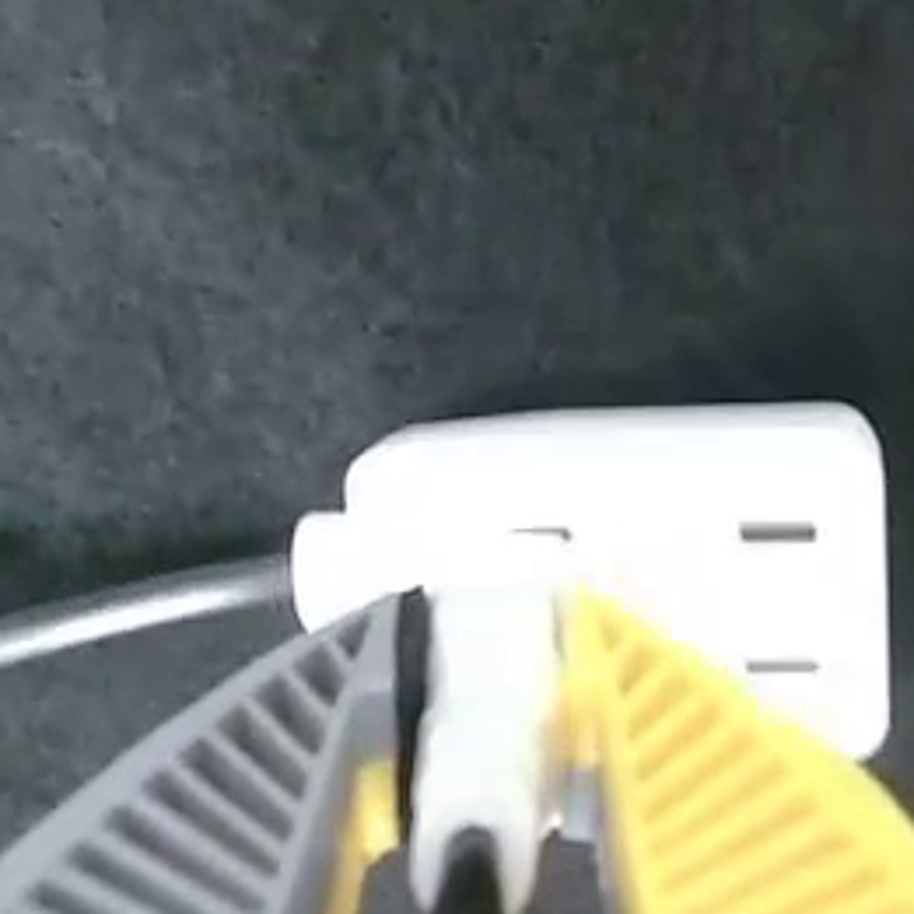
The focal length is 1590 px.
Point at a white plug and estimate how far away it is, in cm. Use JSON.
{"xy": [719, 520], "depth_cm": 14.2}
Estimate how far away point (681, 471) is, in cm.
14.2
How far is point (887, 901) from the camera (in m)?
0.092
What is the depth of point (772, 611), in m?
0.142
